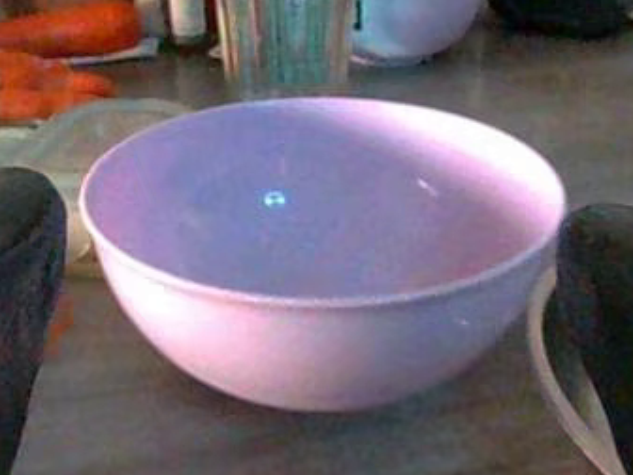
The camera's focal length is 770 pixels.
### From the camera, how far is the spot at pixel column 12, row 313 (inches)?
Approx. 3.1 inches

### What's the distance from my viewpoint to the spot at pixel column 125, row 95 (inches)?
Approx. 20.0 inches

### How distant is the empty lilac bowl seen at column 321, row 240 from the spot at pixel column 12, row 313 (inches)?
Approx. 7.7 inches

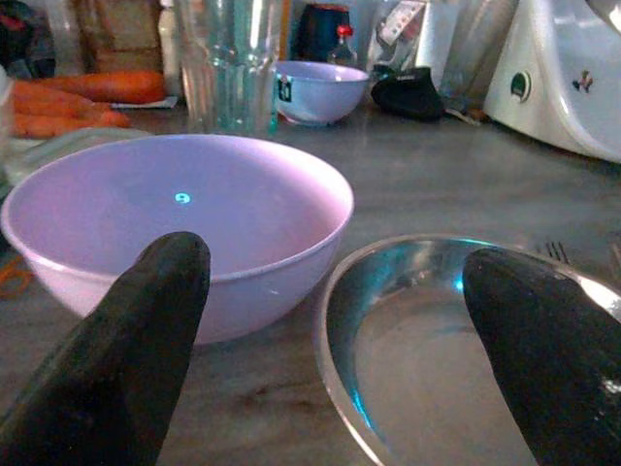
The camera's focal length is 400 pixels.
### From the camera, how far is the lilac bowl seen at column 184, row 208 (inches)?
Approx. 8.7 inches

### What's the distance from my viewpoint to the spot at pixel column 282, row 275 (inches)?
Approx. 5.7 inches

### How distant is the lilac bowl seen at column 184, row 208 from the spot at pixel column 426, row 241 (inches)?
Approx. 5.3 inches

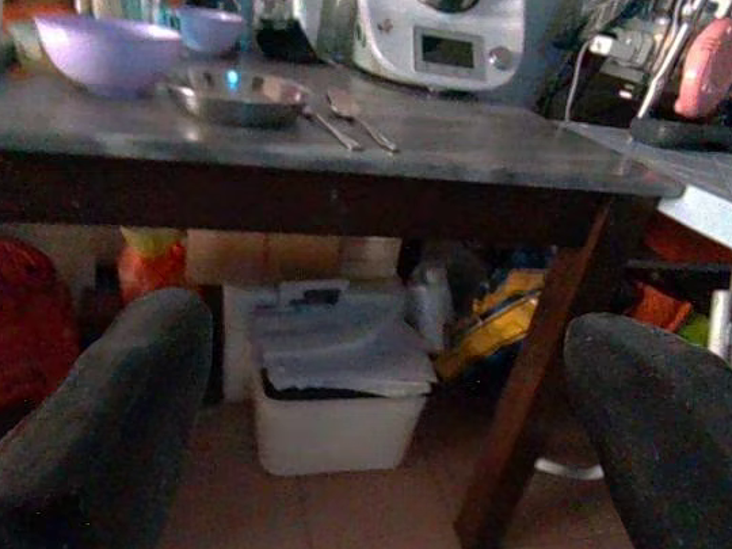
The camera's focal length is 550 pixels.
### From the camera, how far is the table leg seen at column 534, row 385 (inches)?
Approx. 31.0 inches

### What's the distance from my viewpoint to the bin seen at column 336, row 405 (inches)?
Approx. 39.8 inches

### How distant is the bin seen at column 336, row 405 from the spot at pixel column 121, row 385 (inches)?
Approx. 38.2 inches

